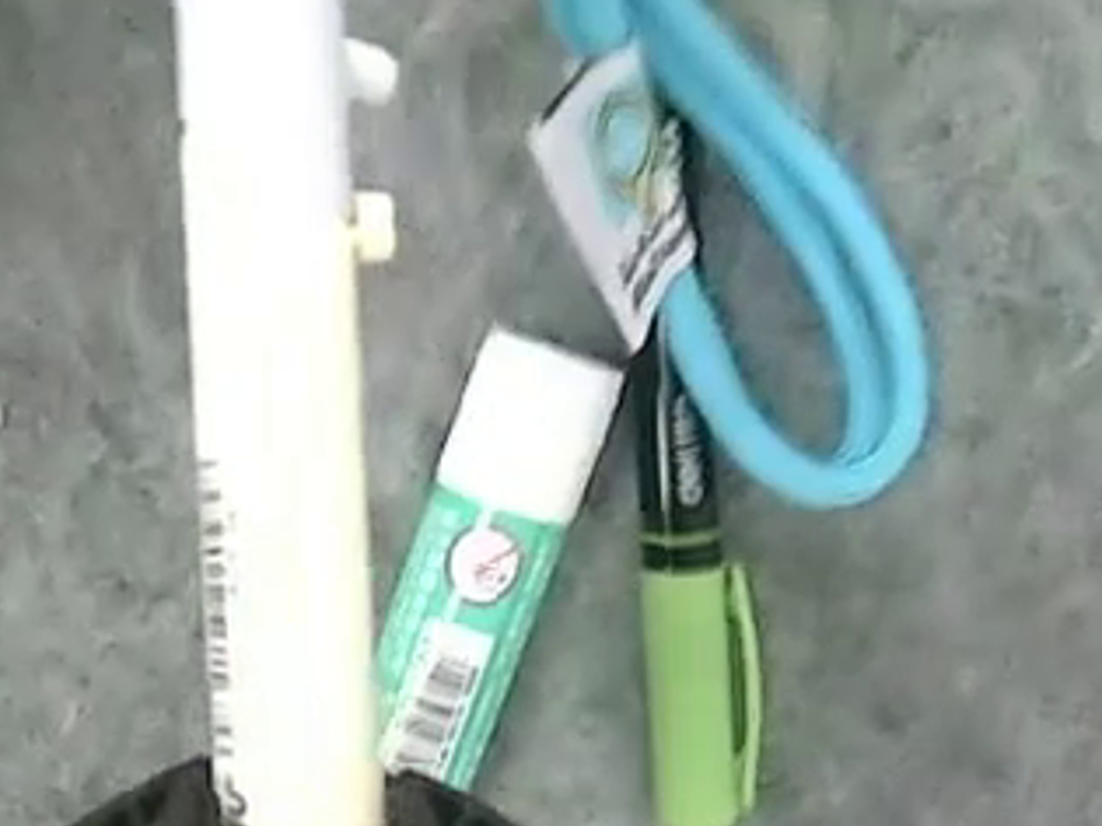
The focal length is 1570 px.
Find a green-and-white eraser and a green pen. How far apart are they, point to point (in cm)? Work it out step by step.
Green-and-white eraser: pixel (491, 565), depth ~ 21.2 cm
Green pen: pixel (690, 586), depth ~ 22.3 cm
Offset in the image plane ~ 2.9 cm
Depth offset = 22.3 - 21.2 = 1.1 cm
Total distance = sqrt(offset in the image plane**2 + depth offset**2) = sqrt(2.9**2 + 1.1**2) = 3.1 cm
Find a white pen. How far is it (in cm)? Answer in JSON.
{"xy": [271, 323], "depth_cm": 12.5}
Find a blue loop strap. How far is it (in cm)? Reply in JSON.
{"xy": [799, 243], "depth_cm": 21.8}
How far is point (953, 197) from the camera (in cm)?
22.7
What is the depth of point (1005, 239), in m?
0.229
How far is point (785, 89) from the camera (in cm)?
22.2
